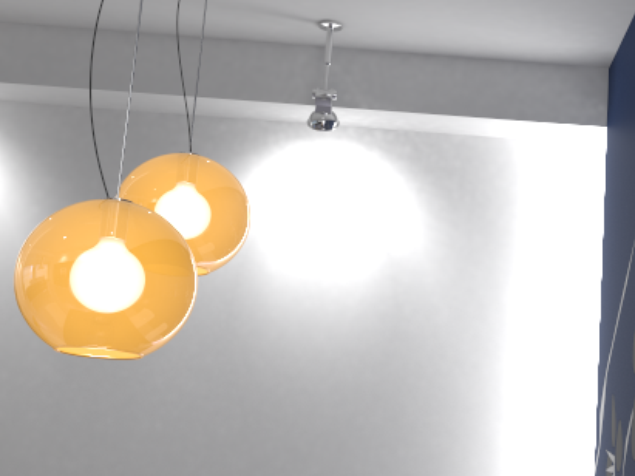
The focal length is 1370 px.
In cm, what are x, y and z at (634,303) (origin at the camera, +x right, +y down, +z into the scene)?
(126, 26, 539)

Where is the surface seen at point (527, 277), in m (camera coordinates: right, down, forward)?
(1.03, 0.19, 6.68)

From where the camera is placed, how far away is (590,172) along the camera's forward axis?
22.2ft

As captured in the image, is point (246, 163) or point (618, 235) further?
point (246, 163)

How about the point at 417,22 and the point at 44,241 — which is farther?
the point at 417,22

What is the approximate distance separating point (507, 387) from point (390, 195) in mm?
1108

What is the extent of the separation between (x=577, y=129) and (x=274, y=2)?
1.60 m

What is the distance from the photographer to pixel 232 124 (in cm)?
691

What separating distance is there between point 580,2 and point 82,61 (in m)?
2.42

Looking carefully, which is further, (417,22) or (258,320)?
(258,320)

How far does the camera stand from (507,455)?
256 inches

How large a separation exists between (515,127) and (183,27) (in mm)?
1665

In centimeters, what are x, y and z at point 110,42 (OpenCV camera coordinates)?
(-99, -94, 671)

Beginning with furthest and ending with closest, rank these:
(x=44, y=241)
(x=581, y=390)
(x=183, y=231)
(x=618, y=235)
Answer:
(x=581, y=390) → (x=618, y=235) → (x=183, y=231) → (x=44, y=241)

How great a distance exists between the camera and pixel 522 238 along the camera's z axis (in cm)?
672

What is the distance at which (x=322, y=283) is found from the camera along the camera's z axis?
672 cm

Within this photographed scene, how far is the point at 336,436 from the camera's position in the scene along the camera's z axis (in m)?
6.56

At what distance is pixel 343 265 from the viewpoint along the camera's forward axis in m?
6.73

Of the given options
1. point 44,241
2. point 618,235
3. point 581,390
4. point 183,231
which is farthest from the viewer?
point 581,390

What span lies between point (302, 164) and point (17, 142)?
1.40m

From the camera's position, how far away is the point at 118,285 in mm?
2638

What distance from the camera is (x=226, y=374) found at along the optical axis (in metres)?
6.65

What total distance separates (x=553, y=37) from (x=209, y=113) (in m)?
1.77
